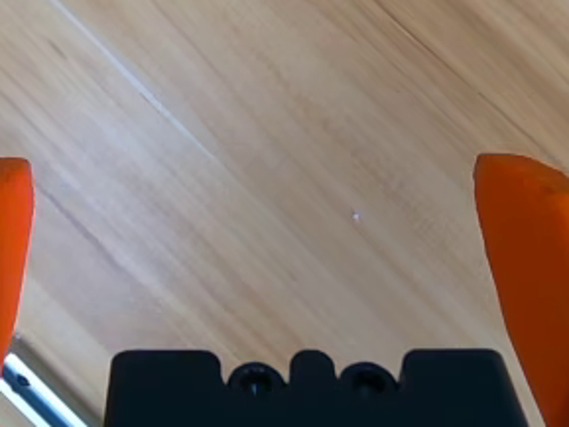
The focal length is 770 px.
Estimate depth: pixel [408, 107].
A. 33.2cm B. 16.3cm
A. 33.2cm
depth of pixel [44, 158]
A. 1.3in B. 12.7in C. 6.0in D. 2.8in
B. 12.7in
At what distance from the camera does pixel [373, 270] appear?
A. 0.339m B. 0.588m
A. 0.339m
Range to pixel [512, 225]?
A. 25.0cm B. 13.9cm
B. 13.9cm
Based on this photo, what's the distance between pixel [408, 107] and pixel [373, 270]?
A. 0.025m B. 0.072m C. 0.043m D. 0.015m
B. 0.072m
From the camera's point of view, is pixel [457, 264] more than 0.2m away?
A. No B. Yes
B. Yes
